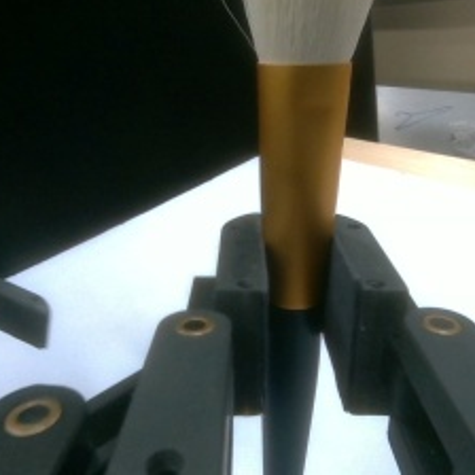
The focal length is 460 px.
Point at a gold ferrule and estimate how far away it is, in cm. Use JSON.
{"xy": [302, 90], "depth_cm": 7.9}
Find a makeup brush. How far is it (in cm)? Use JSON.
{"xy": [308, 3], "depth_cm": 7.2}
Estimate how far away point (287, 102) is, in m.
0.081
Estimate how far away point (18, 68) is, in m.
0.792
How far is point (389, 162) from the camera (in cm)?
57.0
